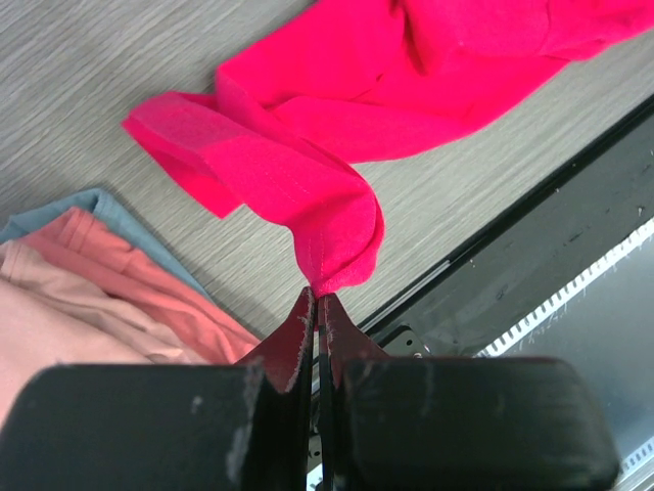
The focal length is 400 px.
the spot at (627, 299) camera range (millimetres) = 459
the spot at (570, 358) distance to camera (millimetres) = 466
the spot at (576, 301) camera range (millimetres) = 437
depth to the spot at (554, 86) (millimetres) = 345
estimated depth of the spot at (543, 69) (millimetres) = 325
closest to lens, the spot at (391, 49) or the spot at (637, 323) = spot at (391, 49)
